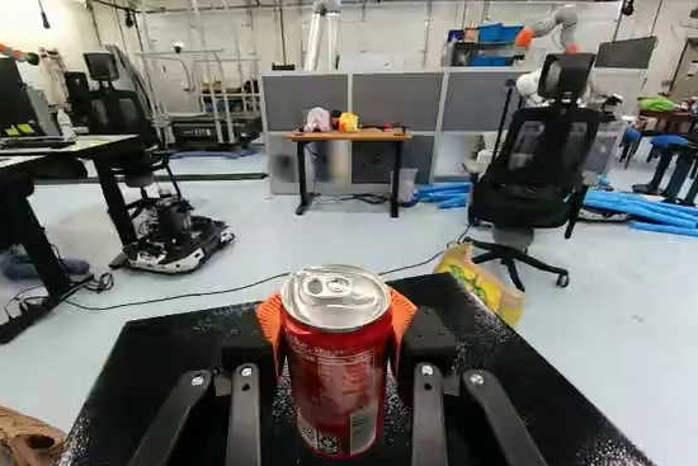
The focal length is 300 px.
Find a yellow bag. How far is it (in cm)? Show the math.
Location: (490, 290)
Endpoints: (446, 252), (522, 307)
Apparent span = √((522 - 446)² + (307 - 252)²) = 94 px
Physical span ≈ 44.0 cm
Distance from the camera = focal length × physical span / apparent span = 300 × 44.0 / 94 = 140.4 cm
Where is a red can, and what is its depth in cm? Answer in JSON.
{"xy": [340, 372], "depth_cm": 14.5}
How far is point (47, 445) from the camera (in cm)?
72.7
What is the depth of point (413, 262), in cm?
207.2
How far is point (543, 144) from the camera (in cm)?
141.0
